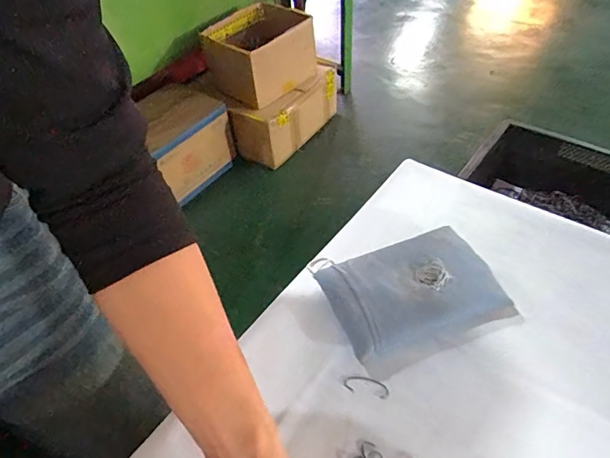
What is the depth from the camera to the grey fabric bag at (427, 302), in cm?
46.5
